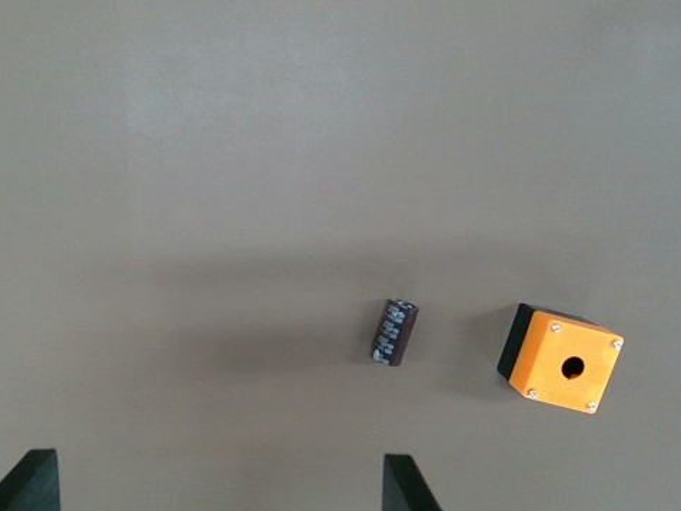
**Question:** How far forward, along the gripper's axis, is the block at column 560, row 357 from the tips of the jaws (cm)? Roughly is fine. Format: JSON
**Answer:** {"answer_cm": 33}

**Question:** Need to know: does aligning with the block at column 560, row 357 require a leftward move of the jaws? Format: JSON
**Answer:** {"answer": false}

